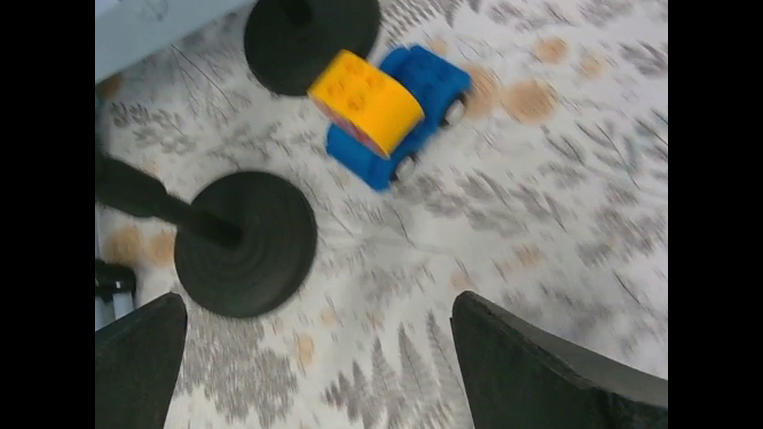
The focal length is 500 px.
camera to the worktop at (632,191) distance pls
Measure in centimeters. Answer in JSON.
{"estimate_cm": 30.5}

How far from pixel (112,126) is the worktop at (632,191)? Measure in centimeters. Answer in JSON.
{"estimate_cm": 40.3}

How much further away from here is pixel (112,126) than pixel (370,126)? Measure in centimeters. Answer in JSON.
{"estimate_cm": 14.3}

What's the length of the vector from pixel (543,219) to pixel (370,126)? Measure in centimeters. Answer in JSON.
{"estimate_cm": 12.1}

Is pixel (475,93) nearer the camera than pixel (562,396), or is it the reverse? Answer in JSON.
{"estimate": "pixel (562,396)"}

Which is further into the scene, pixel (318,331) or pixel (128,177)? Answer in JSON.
{"estimate": "pixel (318,331)"}

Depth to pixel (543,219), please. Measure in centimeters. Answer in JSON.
{"estimate_cm": 31.2}

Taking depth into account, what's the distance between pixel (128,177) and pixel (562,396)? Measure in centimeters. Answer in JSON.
{"estimate_cm": 21.0}

